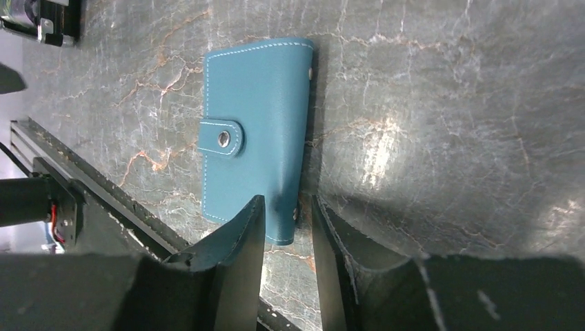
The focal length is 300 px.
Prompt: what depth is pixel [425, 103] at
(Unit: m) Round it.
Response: 0.12

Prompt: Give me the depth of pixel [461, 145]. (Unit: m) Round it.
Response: 0.12

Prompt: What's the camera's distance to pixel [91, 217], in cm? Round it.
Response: 36

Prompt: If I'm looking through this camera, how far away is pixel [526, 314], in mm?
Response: 29

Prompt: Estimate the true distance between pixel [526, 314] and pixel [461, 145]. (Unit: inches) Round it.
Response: 4

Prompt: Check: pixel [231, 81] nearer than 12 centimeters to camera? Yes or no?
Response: No

